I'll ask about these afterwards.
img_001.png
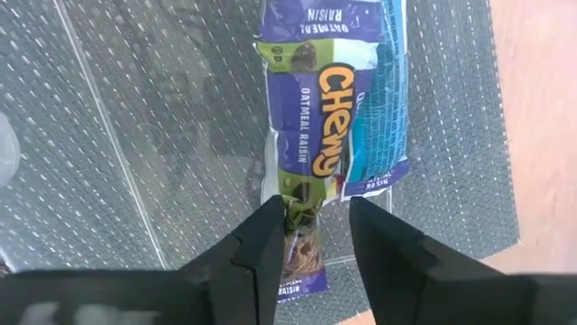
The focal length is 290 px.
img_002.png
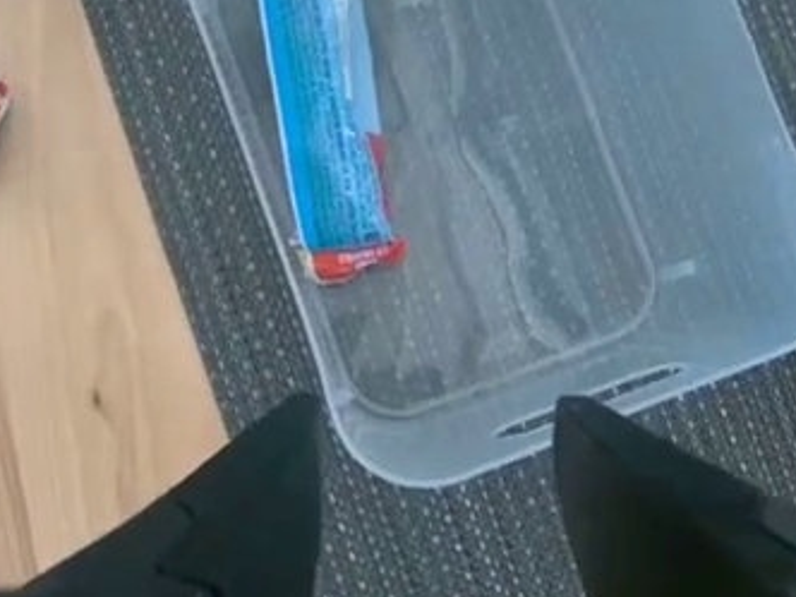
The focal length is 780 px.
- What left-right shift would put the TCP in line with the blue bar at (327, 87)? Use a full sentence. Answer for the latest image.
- Compared with the fingertips, the blue bar at (327, 87) sits off to the side by 24 mm left.
